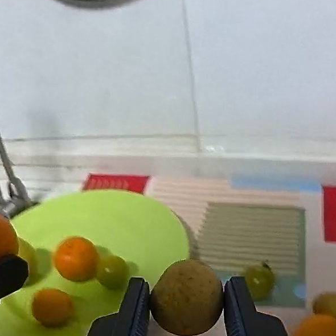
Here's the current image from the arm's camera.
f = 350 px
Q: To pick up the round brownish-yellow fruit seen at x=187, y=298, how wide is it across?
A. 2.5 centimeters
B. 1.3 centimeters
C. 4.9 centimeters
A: A
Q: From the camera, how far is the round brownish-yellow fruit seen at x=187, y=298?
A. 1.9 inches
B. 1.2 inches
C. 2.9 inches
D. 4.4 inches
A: D
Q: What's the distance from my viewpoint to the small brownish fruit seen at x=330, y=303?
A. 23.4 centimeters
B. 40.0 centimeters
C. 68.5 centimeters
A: A
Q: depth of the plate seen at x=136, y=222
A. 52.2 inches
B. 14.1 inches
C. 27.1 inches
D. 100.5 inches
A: B
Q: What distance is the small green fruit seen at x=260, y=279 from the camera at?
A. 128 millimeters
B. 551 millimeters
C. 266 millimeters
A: C
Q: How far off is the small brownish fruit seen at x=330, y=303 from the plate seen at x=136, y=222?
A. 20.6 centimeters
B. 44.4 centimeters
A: A
